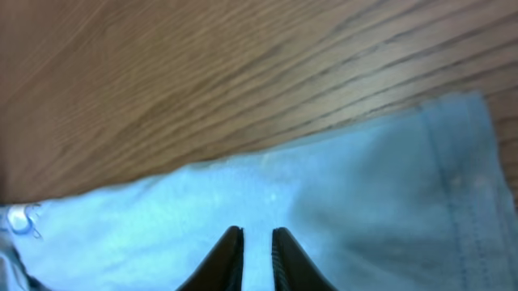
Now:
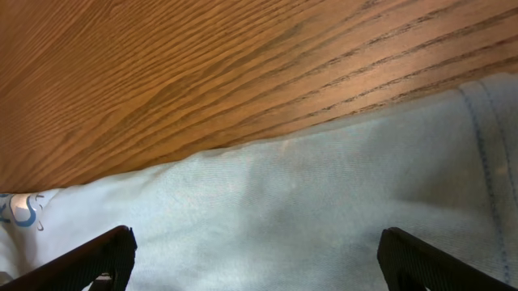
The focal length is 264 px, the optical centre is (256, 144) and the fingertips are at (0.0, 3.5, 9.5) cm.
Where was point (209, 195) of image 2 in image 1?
[198, 206]
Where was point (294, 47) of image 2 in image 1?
[274, 66]
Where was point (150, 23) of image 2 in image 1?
[143, 42]
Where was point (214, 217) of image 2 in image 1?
[203, 227]
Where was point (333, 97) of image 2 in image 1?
[311, 112]
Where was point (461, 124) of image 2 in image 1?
[420, 139]
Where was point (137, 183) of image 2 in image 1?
[130, 194]
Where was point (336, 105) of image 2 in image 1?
[314, 120]
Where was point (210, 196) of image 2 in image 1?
[199, 206]
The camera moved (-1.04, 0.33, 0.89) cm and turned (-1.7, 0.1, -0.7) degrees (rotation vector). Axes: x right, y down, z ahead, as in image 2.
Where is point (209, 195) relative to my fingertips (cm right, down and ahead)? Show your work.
In image 1: (198, 206)
Lens distortion: small
With the camera's turn undone = (198, 206) rotated by (1.7, -0.1, 0.7) degrees = (197, 197)
Parallax in x = 197 - 209 = -12 px
Pixels from centre = 197 - 256 = -59 px
Depth = (focal length · move right - pixels from centre · move ahead) / parallax = (264 · (-1.04) - (-59) · 0.89) / (-12) = (-274.56 - (-52.51)) / (-12) = -222.05 / (-12) = 18.5 cm
Right of the camera = (x - centre x) · depth / focal length = (209 - 256) · 18.5 / 264 = -3.3 cm
Down from the camera = (y - centre y) · depth / focal length = (195 - 144) · 18.5 / 264 = 3.6 cm
Offset = (right, down, depth) - fingertips = (-3.3, 3.6, 18.5) - (0.0, 3.5, 9.5) = (-3.3, 0.1, 9.0) cm
Is that point where the fingertips would close? no
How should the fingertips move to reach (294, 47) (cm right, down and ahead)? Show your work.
In image 1: (274, 66)
Lens distortion: small
With the camera's turn undone = (274, 66) rotated by (1.7, -0.1, 0.7) degrees = (275, 58)
Parallax in x = 275 - 294 = -19 px
Pixels from centre = 275 - 256 = 19 px
Depth = (focal length · move right - pixels from centre · move ahead) / parallax = (264 · (-1.04) - 19 · 0.89) / (-19) = (-274.56 - 16.91) / (-19) = -291.47 / (-19) = 15.3 cm
Right of the camera = (x - centre x) · depth / focal length = (294 - 256) · 15.3 / 264 = 2.2 cm
Down from the camera = (y - centre y) · depth / focal length = (47 - 144) · 15.3 / 264 = -5.6 cm
Offset = (right, down, depth) - fingertips = (2.2, -5.6, 15.3) - (0.0, 3.5, 9.5) = (2.2, -9.1, 5.8) cm
Is that point where the fingertips would close? no
